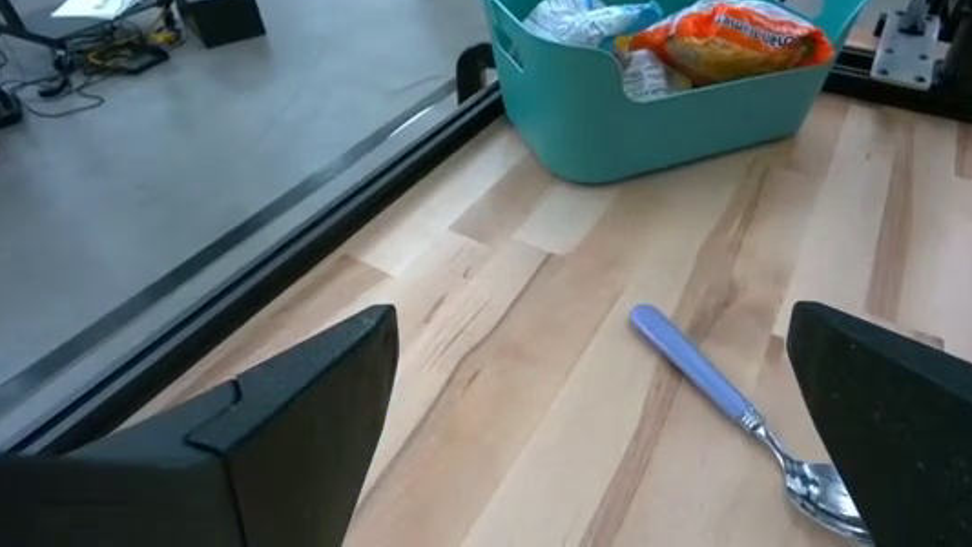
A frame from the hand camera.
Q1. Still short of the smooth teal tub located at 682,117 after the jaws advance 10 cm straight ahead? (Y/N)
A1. Y

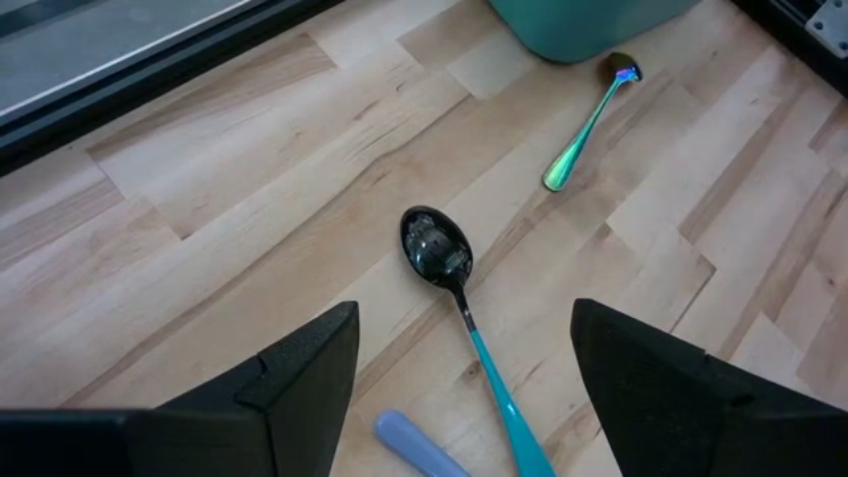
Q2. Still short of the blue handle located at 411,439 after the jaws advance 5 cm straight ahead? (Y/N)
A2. Y

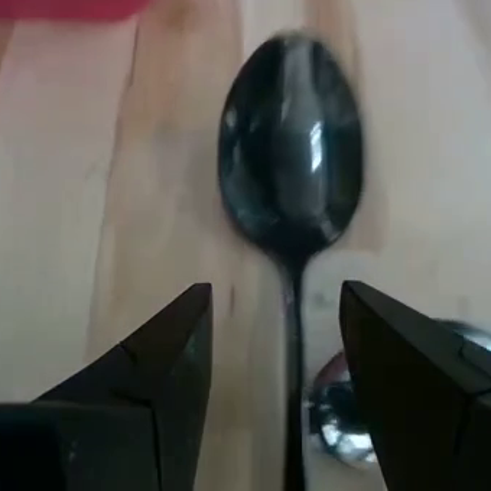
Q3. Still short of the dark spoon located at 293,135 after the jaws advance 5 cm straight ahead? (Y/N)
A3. N

